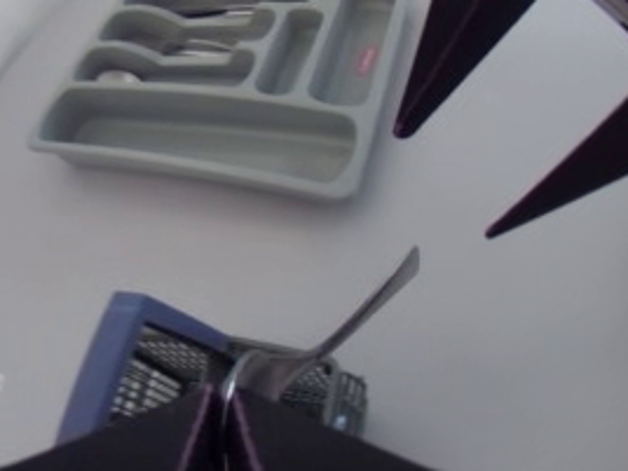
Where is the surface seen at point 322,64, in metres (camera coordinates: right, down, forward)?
(0.012, -0.164, 0.495)

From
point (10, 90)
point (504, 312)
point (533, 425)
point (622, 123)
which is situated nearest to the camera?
point (622, 123)

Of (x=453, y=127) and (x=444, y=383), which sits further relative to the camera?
(x=453, y=127)

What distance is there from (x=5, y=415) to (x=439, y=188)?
0.45 metres

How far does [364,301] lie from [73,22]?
25.16 inches

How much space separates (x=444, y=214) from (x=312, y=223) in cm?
11.1

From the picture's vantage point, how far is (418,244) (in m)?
0.42

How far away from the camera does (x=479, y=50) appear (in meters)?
0.15

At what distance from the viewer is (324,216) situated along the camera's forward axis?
17.83 inches

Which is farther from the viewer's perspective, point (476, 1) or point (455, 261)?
point (455, 261)

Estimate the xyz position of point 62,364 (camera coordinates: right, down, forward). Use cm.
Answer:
(-23.1, 12.0, 44.2)

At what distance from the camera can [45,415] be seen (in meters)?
0.42

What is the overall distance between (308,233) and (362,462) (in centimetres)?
38.8

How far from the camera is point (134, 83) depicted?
0.52m

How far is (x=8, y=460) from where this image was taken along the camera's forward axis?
0.40 metres

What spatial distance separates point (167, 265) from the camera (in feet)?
1.53

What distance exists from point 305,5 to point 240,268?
0.947 ft

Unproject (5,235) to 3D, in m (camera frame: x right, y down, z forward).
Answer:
(-0.350, -0.003, 0.535)

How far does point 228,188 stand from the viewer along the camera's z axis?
490mm

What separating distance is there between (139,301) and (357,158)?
0.866 ft

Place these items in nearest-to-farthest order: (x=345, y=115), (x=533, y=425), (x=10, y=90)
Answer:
1. (x=533, y=425)
2. (x=345, y=115)
3. (x=10, y=90)

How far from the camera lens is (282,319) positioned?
0.42 meters

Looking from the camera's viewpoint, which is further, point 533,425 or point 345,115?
point 345,115
